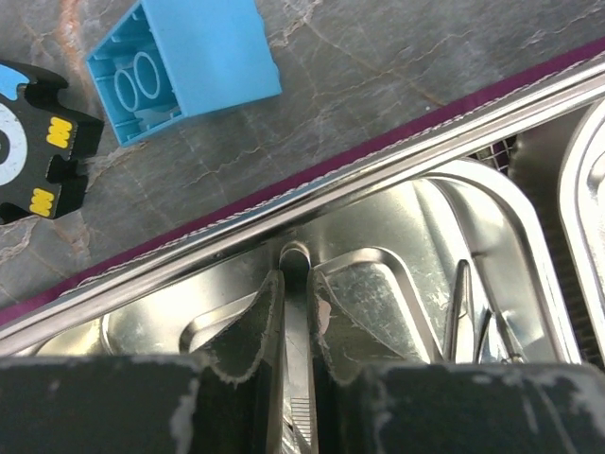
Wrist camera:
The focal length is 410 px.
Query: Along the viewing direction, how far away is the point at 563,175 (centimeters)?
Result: It's about 10.2 centimeters away.
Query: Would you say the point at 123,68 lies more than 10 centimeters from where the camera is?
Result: Yes
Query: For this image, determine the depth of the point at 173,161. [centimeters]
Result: Approximately 15.2 centimeters.
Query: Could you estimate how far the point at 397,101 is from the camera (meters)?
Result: Its depth is about 0.147 meters.
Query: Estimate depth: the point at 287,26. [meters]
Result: 0.141 meters or so.
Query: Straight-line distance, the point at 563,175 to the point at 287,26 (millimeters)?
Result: About 98 millimeters, straight-line.
